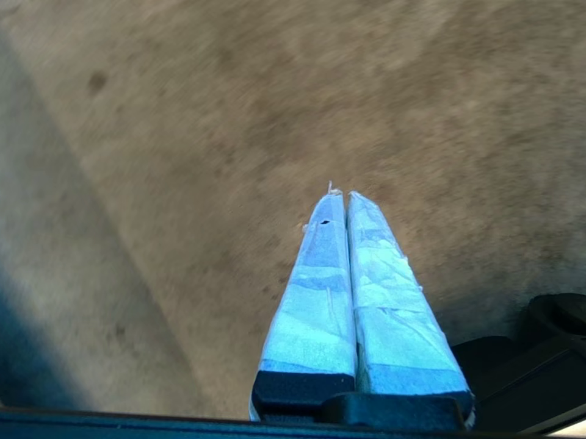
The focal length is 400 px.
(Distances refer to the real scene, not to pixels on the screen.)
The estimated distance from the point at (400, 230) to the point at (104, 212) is 14.6 inches.
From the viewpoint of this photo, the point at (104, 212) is 19.9 inches away.
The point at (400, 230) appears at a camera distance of 19.2 inches.
